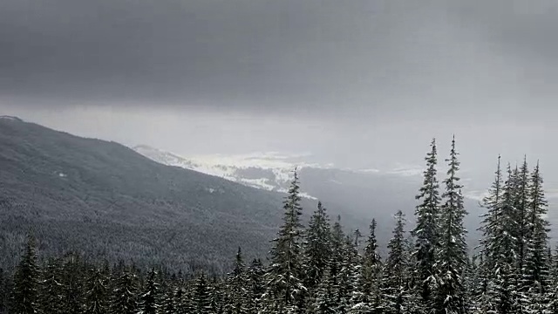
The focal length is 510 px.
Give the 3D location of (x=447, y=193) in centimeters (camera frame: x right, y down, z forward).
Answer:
(1343, 288, 4081)

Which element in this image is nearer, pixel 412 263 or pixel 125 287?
pixel 412 263

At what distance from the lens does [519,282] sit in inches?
1863

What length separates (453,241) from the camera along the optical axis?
4056 centimetres

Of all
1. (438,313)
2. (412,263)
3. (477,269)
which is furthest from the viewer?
(477,269)

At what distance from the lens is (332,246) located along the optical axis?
69.4 meters

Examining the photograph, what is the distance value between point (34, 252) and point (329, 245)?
119 feet

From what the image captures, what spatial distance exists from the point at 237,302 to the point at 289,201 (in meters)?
19.0

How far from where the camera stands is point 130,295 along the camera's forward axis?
69.2 meters

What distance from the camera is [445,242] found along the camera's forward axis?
134 ft

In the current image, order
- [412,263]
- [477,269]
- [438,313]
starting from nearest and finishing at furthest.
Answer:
[438,313], [412,263], [477,269]

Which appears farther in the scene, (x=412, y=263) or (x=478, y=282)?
(x=478, y=282)

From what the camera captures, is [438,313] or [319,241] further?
[319,241]

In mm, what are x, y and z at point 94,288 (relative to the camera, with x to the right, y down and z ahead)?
(-25581, 18203, 71125)

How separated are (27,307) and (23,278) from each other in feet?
11.5

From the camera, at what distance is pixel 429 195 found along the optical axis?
4384cm

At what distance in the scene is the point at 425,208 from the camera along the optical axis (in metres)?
43.3

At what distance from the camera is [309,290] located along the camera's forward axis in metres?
58.0

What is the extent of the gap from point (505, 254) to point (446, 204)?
38.8ft

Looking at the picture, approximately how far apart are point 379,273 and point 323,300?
26.7 ft

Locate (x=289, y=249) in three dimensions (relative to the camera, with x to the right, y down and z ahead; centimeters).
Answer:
(88, 806, 4494)

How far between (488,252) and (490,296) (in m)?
11.6

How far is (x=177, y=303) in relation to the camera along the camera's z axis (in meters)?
65.1
